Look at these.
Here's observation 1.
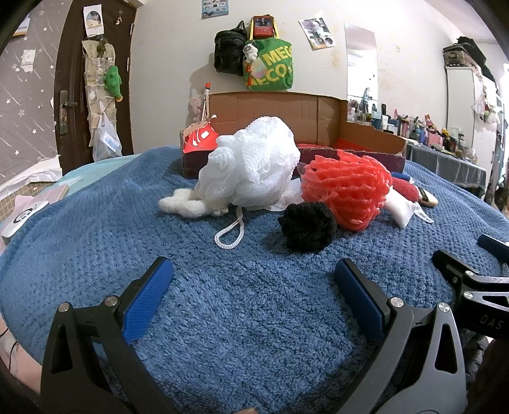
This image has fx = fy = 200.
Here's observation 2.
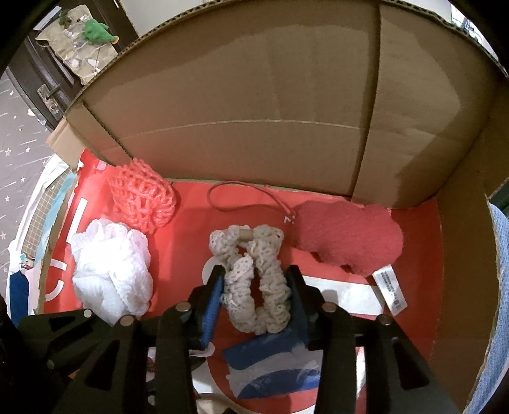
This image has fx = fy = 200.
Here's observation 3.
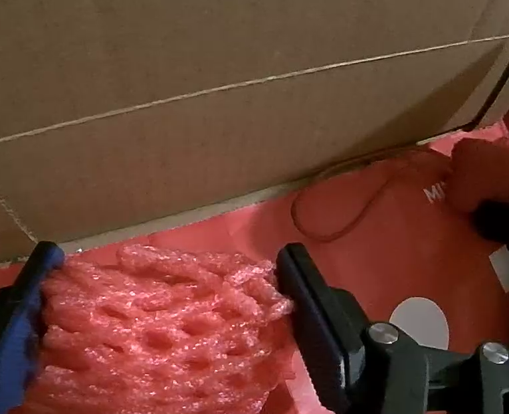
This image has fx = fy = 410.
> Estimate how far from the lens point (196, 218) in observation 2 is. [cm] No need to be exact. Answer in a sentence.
I'd estimate 16 cm.
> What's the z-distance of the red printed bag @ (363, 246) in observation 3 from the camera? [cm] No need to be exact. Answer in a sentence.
The camera is 16 cm from the red printed bag @ (363, 246) in observation 3.
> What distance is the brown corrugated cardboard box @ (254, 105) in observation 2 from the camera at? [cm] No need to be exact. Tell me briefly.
Somewhere near 9 cm.
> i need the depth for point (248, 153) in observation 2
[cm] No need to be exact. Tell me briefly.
Approximately 13 cm.
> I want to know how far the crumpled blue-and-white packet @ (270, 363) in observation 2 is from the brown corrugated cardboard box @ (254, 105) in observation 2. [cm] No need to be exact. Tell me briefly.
Roughly 14 cm in a straight line.
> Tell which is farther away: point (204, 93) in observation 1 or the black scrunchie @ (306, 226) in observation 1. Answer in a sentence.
I'd go with point (204, 93) in observation 1.
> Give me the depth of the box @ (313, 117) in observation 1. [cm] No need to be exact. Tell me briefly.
Roughly 46 cm.
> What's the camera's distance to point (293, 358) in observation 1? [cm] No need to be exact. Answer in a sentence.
Point (293, 358) in observation 1 sits about 6 cm away.
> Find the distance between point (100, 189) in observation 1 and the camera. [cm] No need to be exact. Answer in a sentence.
Its depth is about 23 cm.
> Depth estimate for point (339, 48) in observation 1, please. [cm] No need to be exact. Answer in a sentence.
The depth is 103 cm.
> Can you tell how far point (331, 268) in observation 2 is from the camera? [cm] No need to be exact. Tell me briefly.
Looks like 12 cm.
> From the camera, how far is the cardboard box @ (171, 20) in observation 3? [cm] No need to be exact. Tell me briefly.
7 cm.
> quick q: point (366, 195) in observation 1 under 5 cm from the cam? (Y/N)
N
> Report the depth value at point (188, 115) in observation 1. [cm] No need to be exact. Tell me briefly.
130 cm from the camera.
